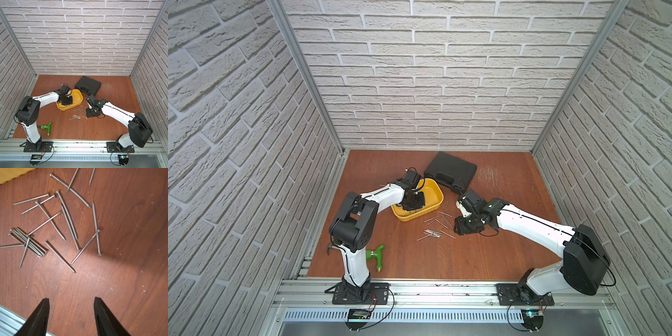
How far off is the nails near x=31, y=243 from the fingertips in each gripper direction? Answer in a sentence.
To bring the fingertips to the nails near x=31, y=243, the gripper must move 7.6 cm to the left, 2.1 cm up and 9.6 cm forward.
